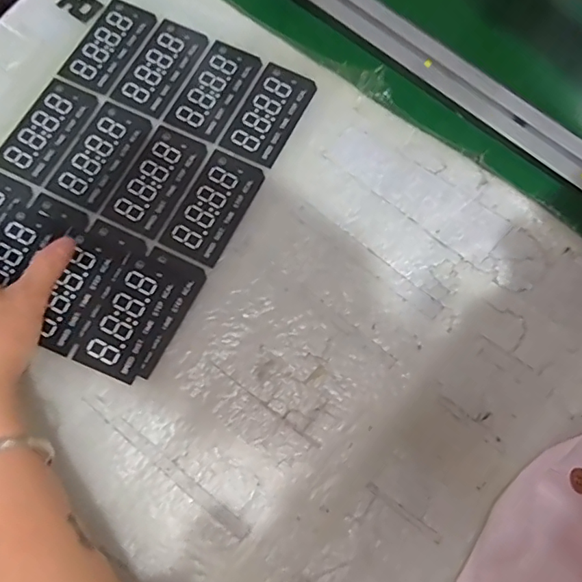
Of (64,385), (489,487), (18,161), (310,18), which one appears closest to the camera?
(489,487)

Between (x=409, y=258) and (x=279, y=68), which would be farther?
(x=279, y=68)

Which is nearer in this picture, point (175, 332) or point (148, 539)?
point (148, 539)

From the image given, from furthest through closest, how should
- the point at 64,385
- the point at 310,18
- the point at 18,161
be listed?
the point at 310,18
the point at 18,161
the point at 64,385

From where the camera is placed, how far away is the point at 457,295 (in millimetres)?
363

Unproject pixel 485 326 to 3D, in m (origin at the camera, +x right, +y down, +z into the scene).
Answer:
(0.146, 0.027, 0.354)

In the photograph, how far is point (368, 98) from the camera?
426mm

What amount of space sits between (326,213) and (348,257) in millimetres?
40

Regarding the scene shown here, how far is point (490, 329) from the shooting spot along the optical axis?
0.353 m

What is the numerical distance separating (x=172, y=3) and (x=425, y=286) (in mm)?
342

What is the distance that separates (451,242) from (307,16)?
10.04 inches

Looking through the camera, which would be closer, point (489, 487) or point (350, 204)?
point (489, 487)

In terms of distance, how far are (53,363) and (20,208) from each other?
132 mm

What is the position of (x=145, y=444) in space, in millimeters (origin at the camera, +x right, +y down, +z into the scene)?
(-101, 108, 342)

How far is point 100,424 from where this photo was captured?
1.137 feet

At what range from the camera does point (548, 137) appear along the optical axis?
0.415m

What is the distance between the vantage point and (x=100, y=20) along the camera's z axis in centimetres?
45.9

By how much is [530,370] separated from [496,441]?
0.057 m

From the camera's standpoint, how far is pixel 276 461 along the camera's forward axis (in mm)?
333

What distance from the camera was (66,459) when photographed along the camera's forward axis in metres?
0.338

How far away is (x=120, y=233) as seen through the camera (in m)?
0.392

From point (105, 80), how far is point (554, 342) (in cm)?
42.4

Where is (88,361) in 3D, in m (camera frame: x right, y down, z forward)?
(-0.146, 0.052, 0.360)
